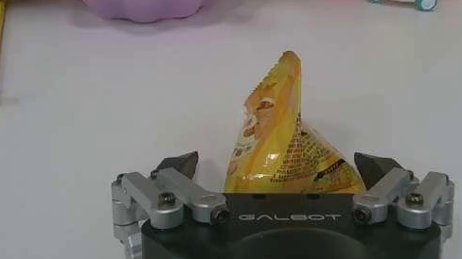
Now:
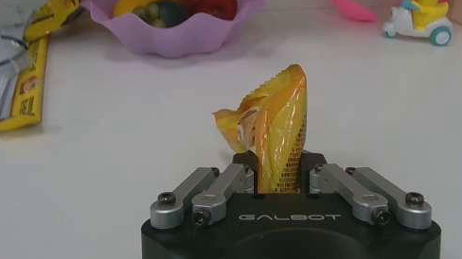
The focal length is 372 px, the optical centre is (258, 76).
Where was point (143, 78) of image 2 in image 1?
[112, 46]
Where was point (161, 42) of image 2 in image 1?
[131, 5]
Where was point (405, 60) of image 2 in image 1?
[390, 25]
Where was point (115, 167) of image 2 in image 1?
[80, 143]
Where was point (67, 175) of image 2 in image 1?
[26, 153]
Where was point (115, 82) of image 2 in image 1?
[81, 50]
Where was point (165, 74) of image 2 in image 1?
[136, 40]
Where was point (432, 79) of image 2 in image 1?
[417, 46]
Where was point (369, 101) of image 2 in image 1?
[354, 69]
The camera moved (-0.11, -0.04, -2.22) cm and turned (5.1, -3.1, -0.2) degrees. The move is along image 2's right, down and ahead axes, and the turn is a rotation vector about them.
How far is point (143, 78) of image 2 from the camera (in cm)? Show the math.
In image 1: (112, 46)
Lens distortion: small
With the camera's turn undone = (112, 46) rotated by (-5.1, 3.1, 0.2) degrees = (135, 79)
Shift in x = 135 - 143 = -8 px, too small to triangulate
Estimated depth: about 37.7 cm
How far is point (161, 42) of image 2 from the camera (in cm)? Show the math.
In image 1: (131, 5)
Lens distortion: small
With the camera's turn undone = (131, 5) rotated by (-5.1, 3.1, 0.2) degrees = (155, 39)
Shift in x = 155 - 161 = -6 px, too small to triangulate
Estimated depth: about 39.2 cm
